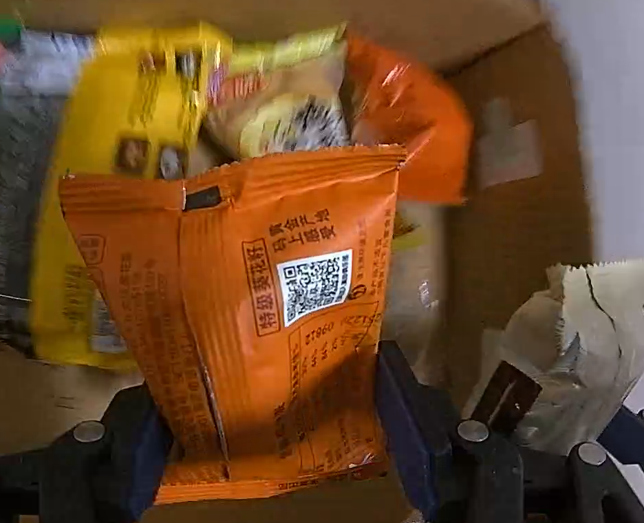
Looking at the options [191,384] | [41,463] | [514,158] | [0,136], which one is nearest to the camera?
[41,463]

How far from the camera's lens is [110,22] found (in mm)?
152

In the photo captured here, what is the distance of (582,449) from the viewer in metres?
0.070

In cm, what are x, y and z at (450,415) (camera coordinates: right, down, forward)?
(2.8, 3.3, 8.4)

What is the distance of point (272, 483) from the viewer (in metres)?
0.098

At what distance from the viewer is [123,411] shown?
0.263ft

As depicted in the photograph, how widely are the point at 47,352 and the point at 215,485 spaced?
101 millimetres

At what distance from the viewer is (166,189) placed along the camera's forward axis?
76mm

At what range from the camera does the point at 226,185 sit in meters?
0.078

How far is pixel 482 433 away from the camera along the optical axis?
0.076m

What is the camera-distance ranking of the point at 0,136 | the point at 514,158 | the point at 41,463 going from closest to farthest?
the point at 41,463, the point at 0,136, the point at 514,158

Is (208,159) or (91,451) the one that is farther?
(208,159)

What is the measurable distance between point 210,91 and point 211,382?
131 millimetres

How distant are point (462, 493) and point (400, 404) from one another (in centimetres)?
2.8

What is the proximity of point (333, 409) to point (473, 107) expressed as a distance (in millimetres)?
176

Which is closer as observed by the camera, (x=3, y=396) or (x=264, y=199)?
(x=264, y=199)

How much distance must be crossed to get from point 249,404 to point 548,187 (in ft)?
0.516

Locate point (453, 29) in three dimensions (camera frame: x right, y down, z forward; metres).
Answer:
(0.069, -0.113, 0.182)

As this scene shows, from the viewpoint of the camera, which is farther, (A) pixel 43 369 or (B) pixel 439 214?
(B) pixel 439 214

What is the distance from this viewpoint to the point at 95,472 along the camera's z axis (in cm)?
6.4

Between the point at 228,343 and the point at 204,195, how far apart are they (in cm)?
3.0

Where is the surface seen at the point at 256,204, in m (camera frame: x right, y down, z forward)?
(-0.012, -0.011, 0.079)

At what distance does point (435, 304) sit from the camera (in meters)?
0.233
